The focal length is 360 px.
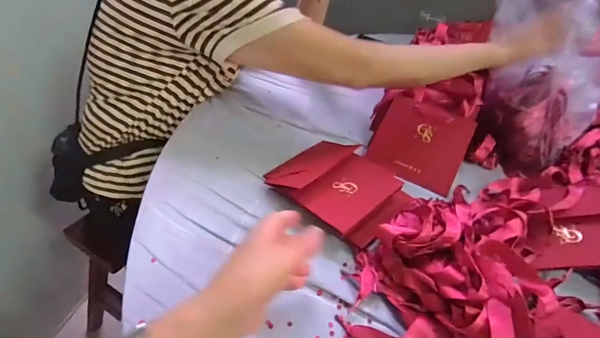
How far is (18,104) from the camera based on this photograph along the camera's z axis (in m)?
0.64

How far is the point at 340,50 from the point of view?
0.51 meters

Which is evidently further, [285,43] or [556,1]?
[556,1]

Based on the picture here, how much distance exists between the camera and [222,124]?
593 mm

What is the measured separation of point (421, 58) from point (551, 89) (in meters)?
0.24

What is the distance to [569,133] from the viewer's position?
0.59 m

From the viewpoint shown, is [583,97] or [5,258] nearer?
[583,97]

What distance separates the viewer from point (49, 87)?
2.270 feet

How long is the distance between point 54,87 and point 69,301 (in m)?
0.45

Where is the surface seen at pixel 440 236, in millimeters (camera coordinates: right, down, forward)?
(156, 74, 398)

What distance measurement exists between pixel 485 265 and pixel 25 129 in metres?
0.77

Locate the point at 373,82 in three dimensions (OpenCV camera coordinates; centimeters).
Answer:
(10.7, -12.7, 52.6)

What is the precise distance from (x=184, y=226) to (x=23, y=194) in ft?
1.45

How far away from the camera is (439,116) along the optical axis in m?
0.59

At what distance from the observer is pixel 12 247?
2.163ft

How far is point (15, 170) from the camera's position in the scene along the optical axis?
0.65 m

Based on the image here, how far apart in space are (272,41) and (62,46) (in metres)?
0.47

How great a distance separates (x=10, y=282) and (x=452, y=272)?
749 millimetres

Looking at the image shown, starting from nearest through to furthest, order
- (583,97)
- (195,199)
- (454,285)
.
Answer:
(454,285), (195,199), (583,97)

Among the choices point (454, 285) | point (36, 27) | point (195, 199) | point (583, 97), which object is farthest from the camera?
point (36, 27)

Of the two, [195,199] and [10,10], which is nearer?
[195,199]

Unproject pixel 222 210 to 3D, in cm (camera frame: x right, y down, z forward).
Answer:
(-10.0, 5.3, 46.3)

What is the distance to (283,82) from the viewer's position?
2.336 ft
